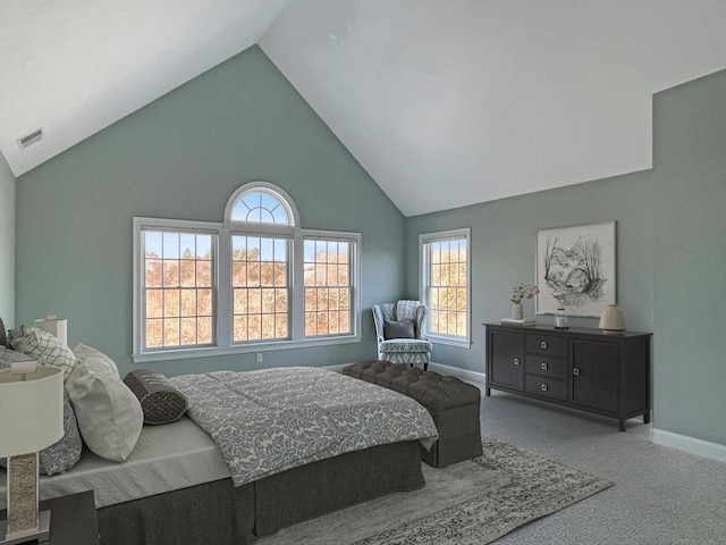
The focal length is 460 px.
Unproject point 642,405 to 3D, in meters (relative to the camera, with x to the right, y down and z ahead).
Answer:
(2.65, 1.26, 4.38)

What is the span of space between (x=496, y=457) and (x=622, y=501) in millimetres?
905

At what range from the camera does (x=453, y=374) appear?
22.2 ft

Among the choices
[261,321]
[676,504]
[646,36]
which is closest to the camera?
[676,504]

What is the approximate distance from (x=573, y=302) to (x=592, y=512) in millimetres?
2916

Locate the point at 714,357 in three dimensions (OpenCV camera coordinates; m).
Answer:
(2.73, 0.66, 3.60)

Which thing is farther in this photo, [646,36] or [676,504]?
[646,36]

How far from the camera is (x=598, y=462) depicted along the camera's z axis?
3500 mm

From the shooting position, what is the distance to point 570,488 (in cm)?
302

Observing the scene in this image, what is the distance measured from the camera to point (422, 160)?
6367 millimetres

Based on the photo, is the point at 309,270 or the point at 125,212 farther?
the point at 309,270

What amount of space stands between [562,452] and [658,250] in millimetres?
1894

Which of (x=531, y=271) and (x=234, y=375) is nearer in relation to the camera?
(x=234, y=375)

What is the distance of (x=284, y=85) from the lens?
6.36m

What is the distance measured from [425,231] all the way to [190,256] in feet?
11.5

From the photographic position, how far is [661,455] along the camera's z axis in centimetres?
365

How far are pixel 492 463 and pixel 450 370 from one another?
136 inches

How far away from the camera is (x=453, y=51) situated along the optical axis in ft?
15.4

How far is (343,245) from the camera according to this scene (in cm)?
702

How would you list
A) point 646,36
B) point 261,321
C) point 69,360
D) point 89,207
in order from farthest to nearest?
1. point 261,321
2. point 89,207
3. point 646,36
4. point 69,360

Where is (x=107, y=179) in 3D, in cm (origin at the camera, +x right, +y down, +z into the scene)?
(-286, -103, 518)

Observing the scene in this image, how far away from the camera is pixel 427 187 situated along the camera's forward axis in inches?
266

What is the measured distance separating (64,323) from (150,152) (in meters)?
2.45
